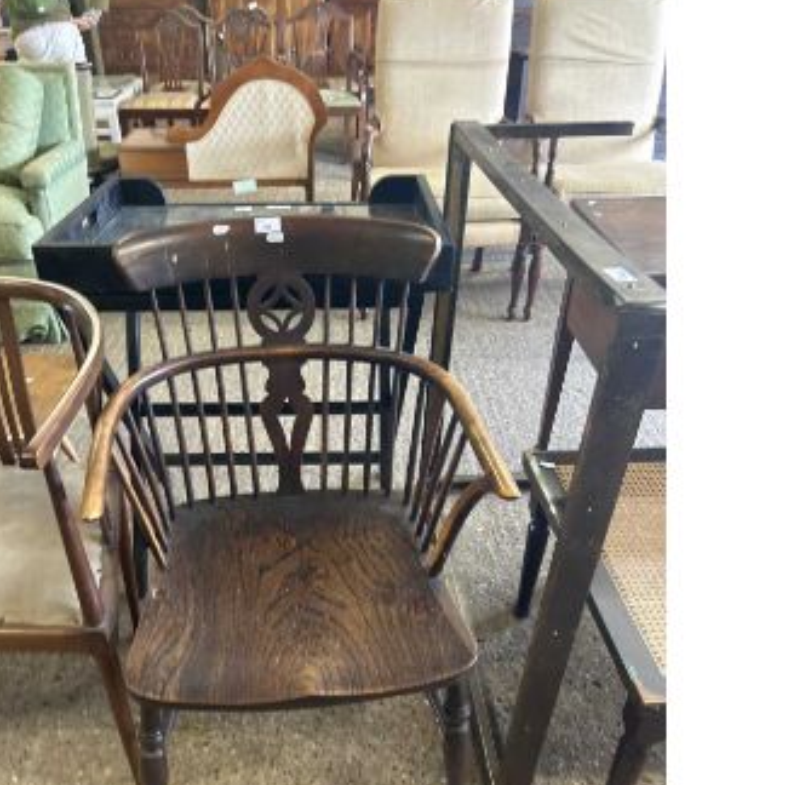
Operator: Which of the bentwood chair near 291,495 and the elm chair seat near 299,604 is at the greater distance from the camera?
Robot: the bentwood chair
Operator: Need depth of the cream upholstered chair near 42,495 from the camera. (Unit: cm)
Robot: 156.9 cm
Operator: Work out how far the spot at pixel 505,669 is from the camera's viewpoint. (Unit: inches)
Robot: 71.9 in
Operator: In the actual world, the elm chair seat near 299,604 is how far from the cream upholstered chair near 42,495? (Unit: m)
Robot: 0.434 m
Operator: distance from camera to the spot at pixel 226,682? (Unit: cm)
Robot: 130.1 cm
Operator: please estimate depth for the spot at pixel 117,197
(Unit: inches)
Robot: 89.2 in
